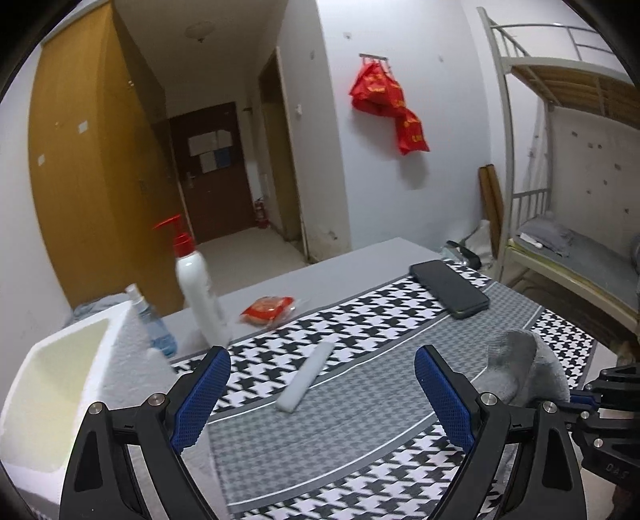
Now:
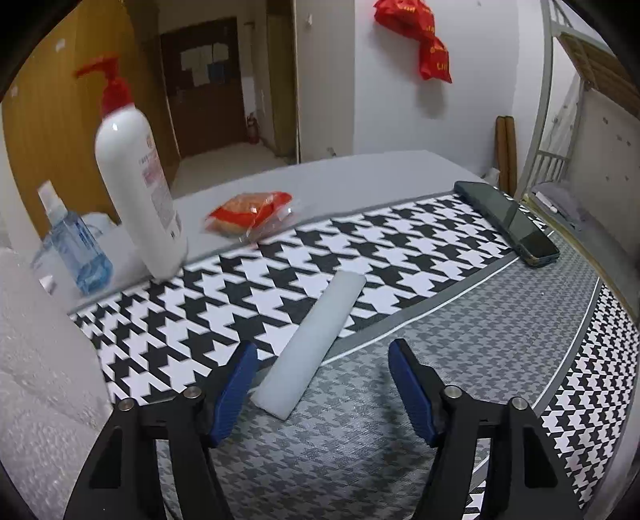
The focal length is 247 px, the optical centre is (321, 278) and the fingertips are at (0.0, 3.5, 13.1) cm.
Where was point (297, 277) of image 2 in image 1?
[298, 347]
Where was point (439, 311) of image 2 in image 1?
[377, 358]
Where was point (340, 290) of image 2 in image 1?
[320, 352]
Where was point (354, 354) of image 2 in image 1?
[326, 382]
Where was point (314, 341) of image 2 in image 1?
[305, 377]
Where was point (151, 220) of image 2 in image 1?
[213, 318]
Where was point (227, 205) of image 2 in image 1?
[254, 305]
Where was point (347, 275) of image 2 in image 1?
[325, 344]
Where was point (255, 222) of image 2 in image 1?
[272, 317]
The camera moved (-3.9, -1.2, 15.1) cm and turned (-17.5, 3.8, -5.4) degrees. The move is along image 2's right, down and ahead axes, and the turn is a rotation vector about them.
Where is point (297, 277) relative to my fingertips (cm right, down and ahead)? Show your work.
Same point in image 1: (298, 347)
Lens distortion: too large to triangulate
Depth by eye ≈ 18.6 cm
Right of the camera = (x - centre x) * depth / focal length = (297 - 321) * 18.6 / 247 = -1.8 cm
Down from the camera = (y - centre y) * depth / focal length = (277 - 278) * 18.6 / 247 = -0.1 cm
From the fingertips = (right, down, depth) - fingertips = (-1.8, -0.1, 18.6) - (0.0, 3.5, 13.1) = (-1.8, -3.6, 5.5) cm
Between the fingers? no
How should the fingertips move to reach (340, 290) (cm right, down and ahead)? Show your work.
Same point in image 1: (320, 352)
Lens distortion: small
Corrected for the turn = (320, 352) rotated by (17.5, -3.8, 5.4) degrees = (301, 273)
Parallax in x = 301 - 340 = -39 px
Pixels from centre = 301 - 321 = -20 px
Depth = (focal length * move right - pixels from centre * move ahead) / parallax = (247 * (-3.9) - (-20) * 15.1) / (-39) = (-963.3 - (-302)) / (-39) = -661.3 / (-39) = 17.0 cm
Right of the camera = (x - centre x) * depth / focal length = (340 - 321) * 17.0 / 247 = 1.3 cm
Down from the camera = (y - centre y) * depth / focal length = (290 - 278) * 17.0 / 247 = 0.8 cm
From the fingertips = (right, down, depth) - fingertips = (1.3, 0.8, 17.0) - (0.0, 3.5, 13.1) = (1.3, -2.7, 3.9) cm
Between the fingers? no
